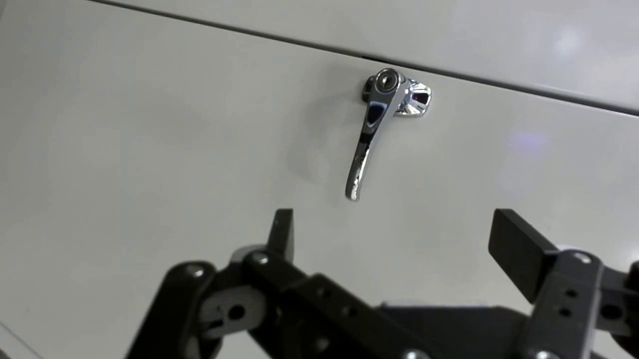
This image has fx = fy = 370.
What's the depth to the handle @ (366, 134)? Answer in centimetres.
About 28.2 centimetres from the camera.
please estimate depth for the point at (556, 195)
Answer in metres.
It's 0.271 metres away.
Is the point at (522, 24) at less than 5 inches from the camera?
no
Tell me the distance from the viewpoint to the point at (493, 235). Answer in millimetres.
Roughly 158 millimetres from the viewpoint.
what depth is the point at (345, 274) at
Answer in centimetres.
The point at (345, 274) sits about 31.6 centimetres away.
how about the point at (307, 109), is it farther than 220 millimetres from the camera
yes
